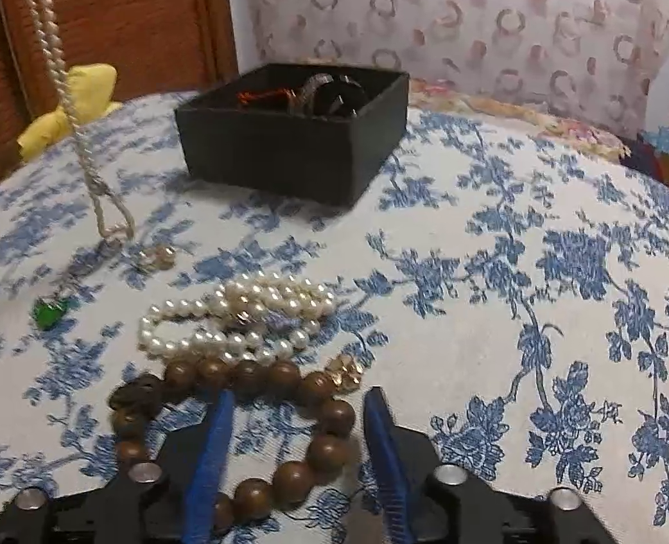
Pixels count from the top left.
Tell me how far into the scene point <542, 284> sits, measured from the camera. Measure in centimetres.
18.9
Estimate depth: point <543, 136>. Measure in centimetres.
103.6
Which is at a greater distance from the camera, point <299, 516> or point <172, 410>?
point <172, 410>
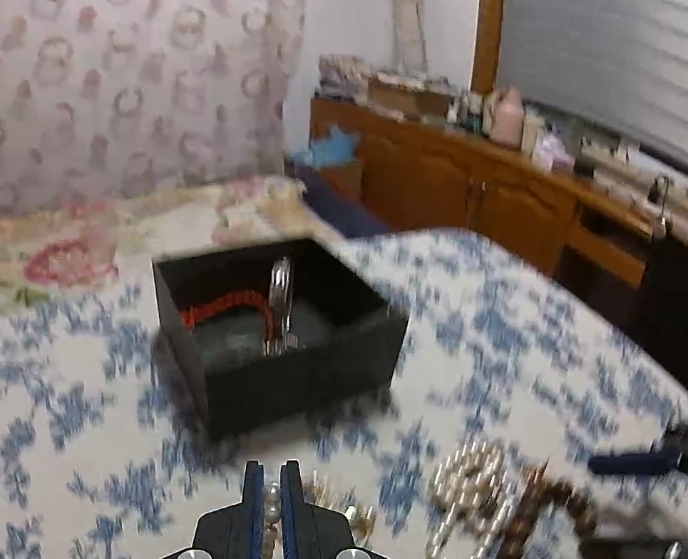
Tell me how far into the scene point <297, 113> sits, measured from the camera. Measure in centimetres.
228.6
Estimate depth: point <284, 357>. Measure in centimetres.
22.3
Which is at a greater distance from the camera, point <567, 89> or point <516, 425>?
point <567, 89>
